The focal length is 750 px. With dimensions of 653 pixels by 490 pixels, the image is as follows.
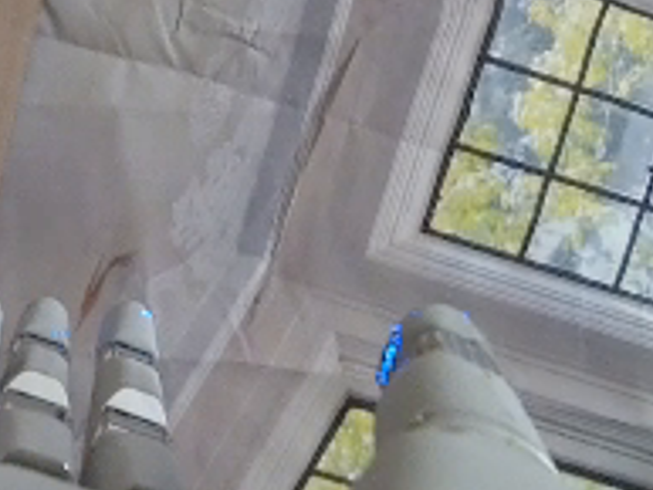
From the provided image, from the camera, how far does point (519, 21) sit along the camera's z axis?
1.857ft

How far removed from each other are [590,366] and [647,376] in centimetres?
4.1

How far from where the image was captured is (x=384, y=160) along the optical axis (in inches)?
21.48

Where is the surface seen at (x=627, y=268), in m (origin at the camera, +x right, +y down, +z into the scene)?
(0.188, 0.018, 0.596)

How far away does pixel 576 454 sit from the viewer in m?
0.595

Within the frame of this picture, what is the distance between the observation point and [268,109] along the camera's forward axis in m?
0.526

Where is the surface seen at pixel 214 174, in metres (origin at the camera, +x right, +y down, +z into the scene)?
(-0.077, -0.045, 0.516)

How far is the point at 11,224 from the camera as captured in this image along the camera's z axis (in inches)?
18.95

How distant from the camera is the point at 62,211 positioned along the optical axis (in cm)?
48.9

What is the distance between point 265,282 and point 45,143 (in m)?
0.175

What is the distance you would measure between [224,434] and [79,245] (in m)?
0.157

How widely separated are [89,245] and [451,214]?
0.802 ft

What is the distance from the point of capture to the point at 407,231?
21.74 inches

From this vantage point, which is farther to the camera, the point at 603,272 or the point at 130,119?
the point at 603,272

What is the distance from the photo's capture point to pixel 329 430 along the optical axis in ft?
1.775

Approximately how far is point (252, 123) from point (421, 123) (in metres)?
0.111

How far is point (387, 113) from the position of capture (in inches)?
21.45

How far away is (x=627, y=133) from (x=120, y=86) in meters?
0.338

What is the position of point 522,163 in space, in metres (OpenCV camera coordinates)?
(0.118, -0.048, 0.571)
